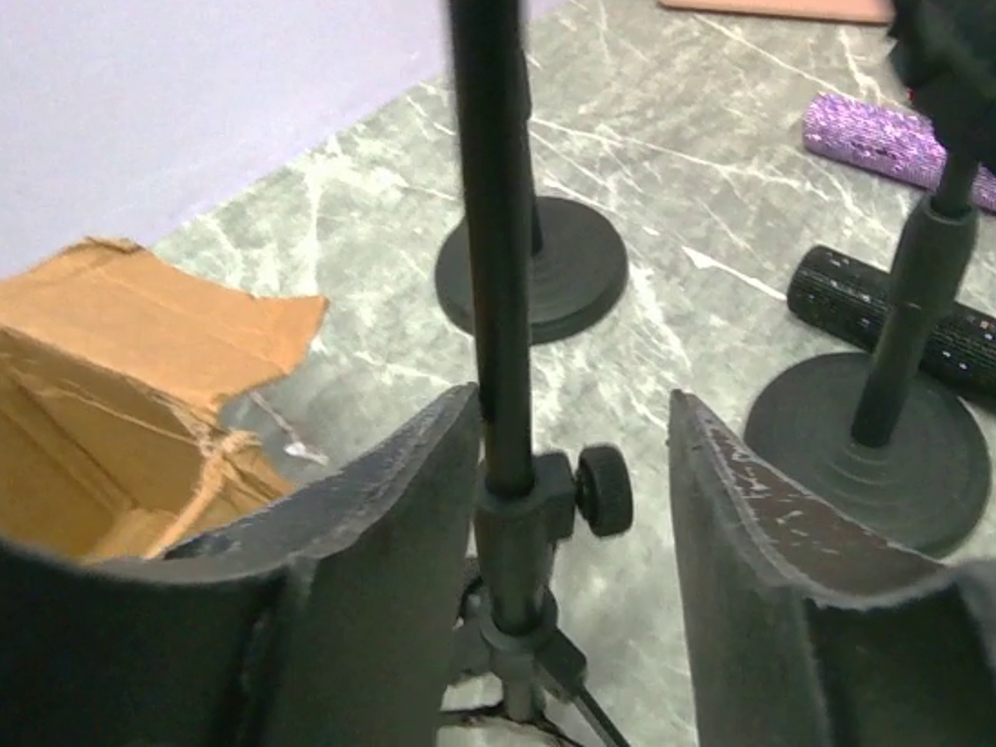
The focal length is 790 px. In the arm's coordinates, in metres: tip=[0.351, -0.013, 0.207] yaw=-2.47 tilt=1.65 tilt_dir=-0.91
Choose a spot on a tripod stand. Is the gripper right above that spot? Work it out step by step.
Tripod stand: at (515, 651)
Going straight down, the gripper lands at: (632, 723)
Gap right in the image ≈ -0.028 m
Gap up in the image ≈ -0.007 m, ignoring height (the point only appears above the landing spot because of the viewpoint)
Image right, in the arm's axes = (cos(yaw), sin(yaw)) = (cos(-2.47), sin(-2.47)) = (-0.783, -0.622)
Image up, in the arm's axes = (-sin(yaw), cos(yaw)) = (0.622, -0.783)
Move = gap right * image right + gap up * image up = -0.028 * (-0.783, -0.622) + (-0.007) * (0.622, -0.783) = (0.018, 0.023) m
Target = tip + move = (0.351, -0.013) + (0.018, 0.023) = (0.369, 0.010) m
Length of the move = sqrt(0.018^2 + 0.023^2) = 0.029 m
Lined up (within 0.02 m)? 0.029 >= 0.02, so no
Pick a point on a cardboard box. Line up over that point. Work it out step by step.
Cardboard box: at (28, 406)
Going straight down, the gripper lands at: (632, 723)
Gap right in the image ≈ -0.225 m
Gap up in the image ≈ 0.088 m
Image right, in the arm's axes = (cos(yaw), sin(yaw)) = (cos(-2.47), sin(-2.47)) = (-0.783, -0.622)
Image up, in the arm's axes = (-sin(yaw), cos(yaw)) = (0.622, -0.783)
Move = gap right * image right + gap up * image up = -0.225 * (-0.783, -0.622) + 0.088 * (0.622, -0.783) = (0.231, 0.071) m
Target = tip + move = (0.351, -0.013) + (0.231, 0.071) = (0.582, 0.058) m
Length of the move = sqrt(0.231^2 + 0.071^2) = 0.242 m
Lined up already (within 0.02 m)? 0.242 >= 0.02, so no
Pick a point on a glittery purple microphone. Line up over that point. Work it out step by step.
Glittery purple microphone: at (867, 137)
Going straight down, the gripper lands at: (632, 723)
Gap right in the image ≈ 0.153 m
Gap up in the image ≈ 0.326 m
Image right, in the arm's axes = (cos(yaw), sin(yaw)) = (cos(-2.47), sin(-2.47)) = (-0.783, -0.622)
Image up, in the arm's axes = (-sin(yaw), cos(yaw)) = (0.622, -0.783)
Move = gap right * image right + gap up * image up = 0.153 * (-0.783, -0.622) + 0.326 * (0.622, -0.783) = (0.083, -0.350) m
Target = tip + move = (0.351, -0.013) + (0.083, -0.350) = (0.434, -0.363) m
Length of the move = sqrt(0.083^2 + (-0.350)^2) = 0.360 m
Lined up already (within 0.02 m)? 0.360 >= 0.02, so no
